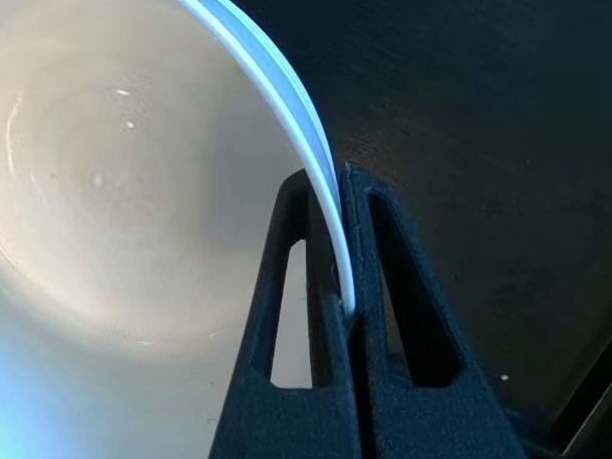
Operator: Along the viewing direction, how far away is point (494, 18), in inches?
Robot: 8.1 inches.
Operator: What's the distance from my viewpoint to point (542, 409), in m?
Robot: 0.252 meters.
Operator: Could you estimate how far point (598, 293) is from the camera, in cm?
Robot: 23.4 centimeters.
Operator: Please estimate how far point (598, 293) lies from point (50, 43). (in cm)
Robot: 19.7 centimeters.
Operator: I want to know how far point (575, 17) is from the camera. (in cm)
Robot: 20.4 centimeters.
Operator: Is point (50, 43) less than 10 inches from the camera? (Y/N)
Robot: Y.
